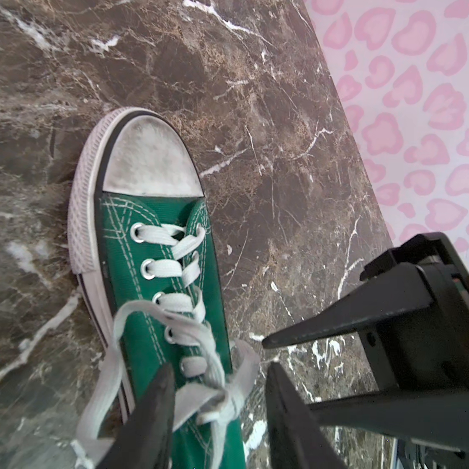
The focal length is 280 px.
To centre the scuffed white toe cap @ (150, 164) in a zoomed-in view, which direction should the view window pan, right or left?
Left.
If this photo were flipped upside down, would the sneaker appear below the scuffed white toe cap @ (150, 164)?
No.
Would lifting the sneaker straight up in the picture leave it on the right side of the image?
No.
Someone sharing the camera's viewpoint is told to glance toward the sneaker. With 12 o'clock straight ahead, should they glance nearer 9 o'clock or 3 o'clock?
9 o'clock.
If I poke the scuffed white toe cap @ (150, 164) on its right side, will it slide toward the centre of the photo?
No.
